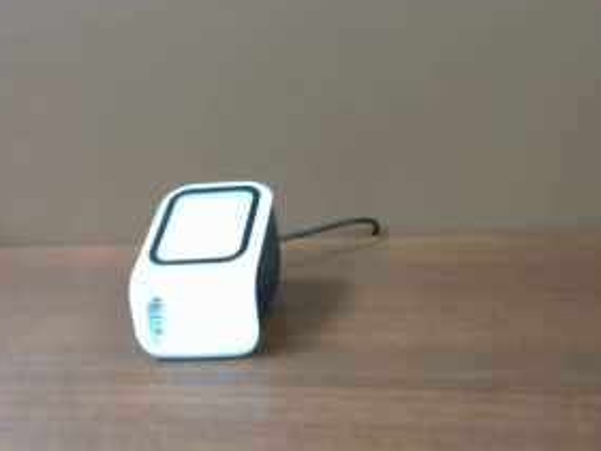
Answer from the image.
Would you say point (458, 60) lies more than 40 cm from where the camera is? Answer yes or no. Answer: Yes.
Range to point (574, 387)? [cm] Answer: 39.7 cm.
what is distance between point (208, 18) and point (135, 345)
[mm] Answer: 280 mm.
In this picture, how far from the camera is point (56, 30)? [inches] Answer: 25.6 in.
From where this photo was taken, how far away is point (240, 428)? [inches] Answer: 16.3 in.
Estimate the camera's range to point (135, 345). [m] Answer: 0.526 m.
